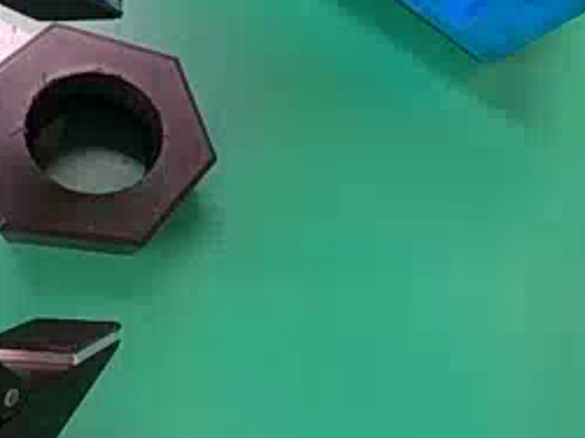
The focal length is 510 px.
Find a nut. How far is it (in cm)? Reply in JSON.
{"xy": [73, 68], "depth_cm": 19.7}
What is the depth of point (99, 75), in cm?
20.6
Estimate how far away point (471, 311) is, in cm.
34.0
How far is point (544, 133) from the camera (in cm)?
41.5
